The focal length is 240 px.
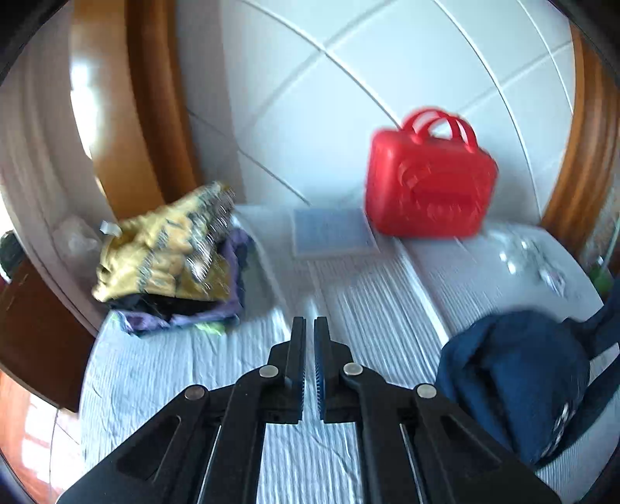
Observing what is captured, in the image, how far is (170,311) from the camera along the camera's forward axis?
286mm

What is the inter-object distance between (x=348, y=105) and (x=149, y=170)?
63.1cm

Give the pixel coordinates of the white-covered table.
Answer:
(162, 380)

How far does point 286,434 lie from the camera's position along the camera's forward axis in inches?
9.76

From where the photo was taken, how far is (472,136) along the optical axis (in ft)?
1.180

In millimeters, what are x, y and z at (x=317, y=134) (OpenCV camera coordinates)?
(23, -388, 650)

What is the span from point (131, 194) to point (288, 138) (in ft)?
1.839

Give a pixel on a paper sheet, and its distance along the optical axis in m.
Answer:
[333,233], 0.521 m

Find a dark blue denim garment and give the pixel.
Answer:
(511, 380)

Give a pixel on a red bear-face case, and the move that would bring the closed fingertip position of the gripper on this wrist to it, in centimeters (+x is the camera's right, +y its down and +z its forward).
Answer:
[429,186], offset (23.1, -18.4, 27.4)

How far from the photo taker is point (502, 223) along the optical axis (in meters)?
0.569

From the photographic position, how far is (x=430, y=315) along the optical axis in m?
0.369

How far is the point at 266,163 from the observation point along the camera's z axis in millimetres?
720

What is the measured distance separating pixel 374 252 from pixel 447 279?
0.163 meters

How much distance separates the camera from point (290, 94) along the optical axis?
564 millimetres

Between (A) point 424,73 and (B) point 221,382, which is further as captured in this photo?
(A) point 424,73

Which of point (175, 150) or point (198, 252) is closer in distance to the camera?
point (198, 252)

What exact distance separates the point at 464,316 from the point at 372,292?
183 millimetres

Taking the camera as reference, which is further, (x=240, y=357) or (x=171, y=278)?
(x=240, y=357)

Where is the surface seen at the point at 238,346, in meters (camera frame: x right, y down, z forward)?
(-0.107, 0.126, 0.337)

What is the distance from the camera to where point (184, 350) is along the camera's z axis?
0.328 m
